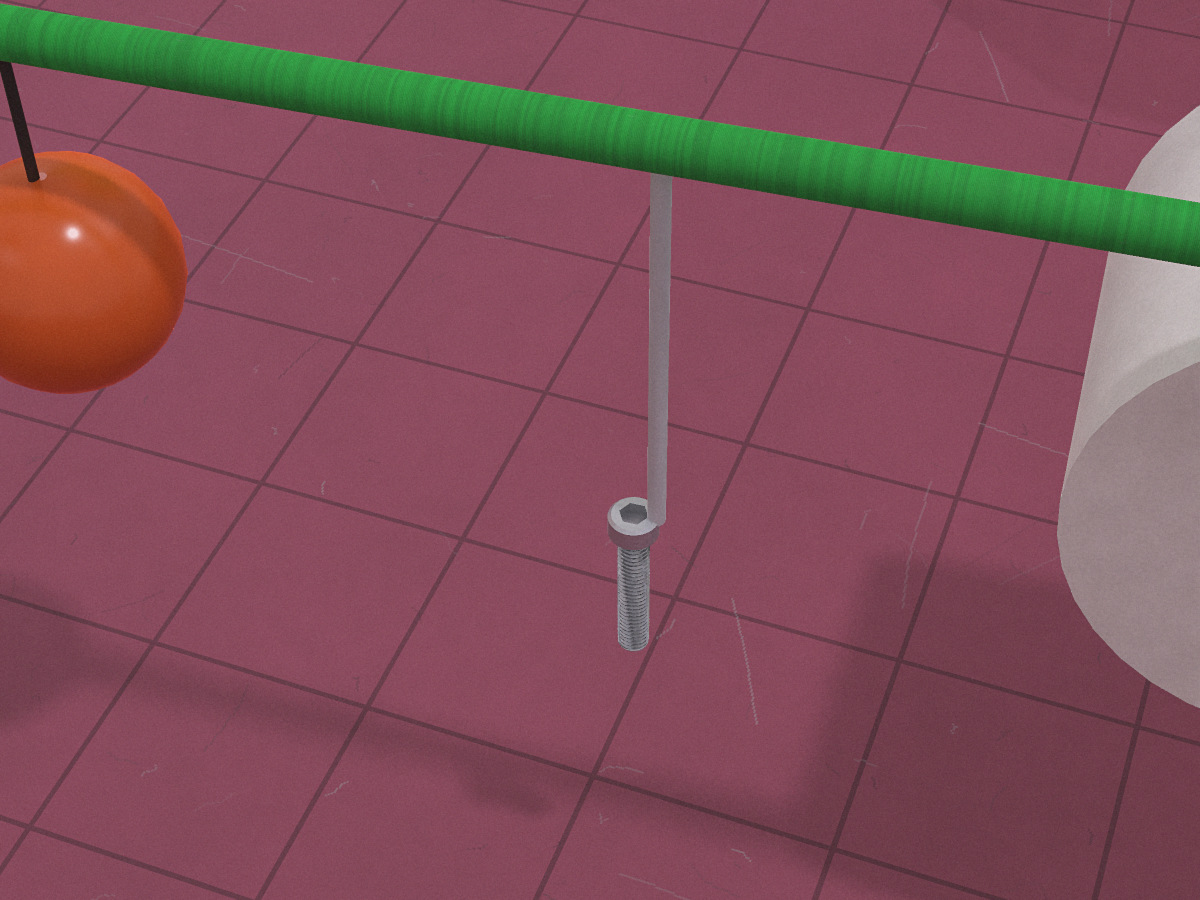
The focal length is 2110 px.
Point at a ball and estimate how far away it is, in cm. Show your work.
Pixel: (84, 273)
Endpoints: (93, 155), (93, 390)
Span in the image = 390 - 155 = 235 px
True span ≈ 4.1 cm
Distance from the camera = focal length * true span / span in the image = 2110 * 4.1 / 235 = 36.8 cm
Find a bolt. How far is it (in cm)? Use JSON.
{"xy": [632, 568], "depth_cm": 38.0}
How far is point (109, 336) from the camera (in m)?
0.360
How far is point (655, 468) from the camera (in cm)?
36.2
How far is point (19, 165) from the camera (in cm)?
36.2
